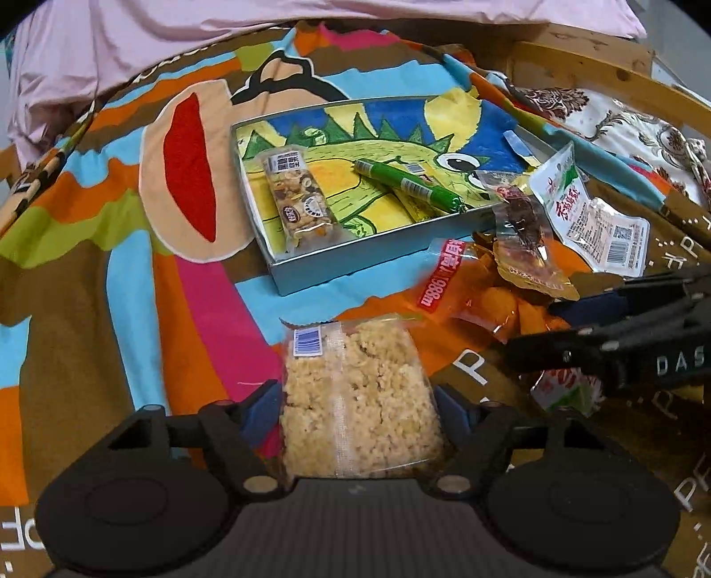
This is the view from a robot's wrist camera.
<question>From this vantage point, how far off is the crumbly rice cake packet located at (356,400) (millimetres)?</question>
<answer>147</answer>
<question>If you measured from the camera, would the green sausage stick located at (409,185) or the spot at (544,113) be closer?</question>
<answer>green sausage stick located at (409,185)</answer>
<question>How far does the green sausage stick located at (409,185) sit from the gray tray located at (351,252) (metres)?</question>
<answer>0.089</answer>
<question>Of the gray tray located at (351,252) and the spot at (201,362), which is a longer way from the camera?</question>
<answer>gray tray located at (351,252)</answer>
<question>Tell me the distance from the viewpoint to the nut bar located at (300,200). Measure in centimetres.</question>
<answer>23.6</answer>
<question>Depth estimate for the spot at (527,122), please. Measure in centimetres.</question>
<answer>37.3</answer>
